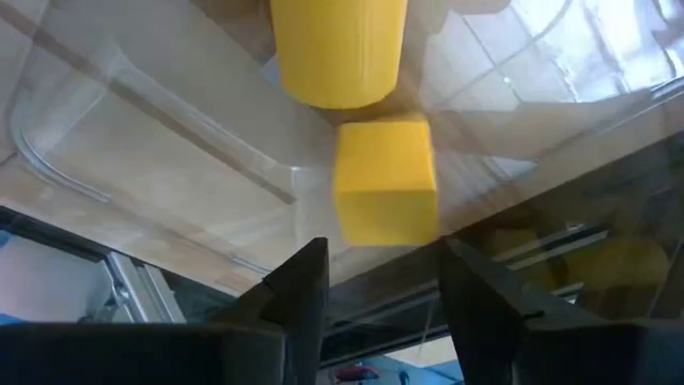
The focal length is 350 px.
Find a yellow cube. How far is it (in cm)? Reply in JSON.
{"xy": [386, 183], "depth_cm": 10.2}
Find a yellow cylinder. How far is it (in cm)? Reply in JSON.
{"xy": [337, 48], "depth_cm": 7.8}
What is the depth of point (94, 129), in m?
0.13
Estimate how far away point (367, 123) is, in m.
0.12
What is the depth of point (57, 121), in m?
0.13
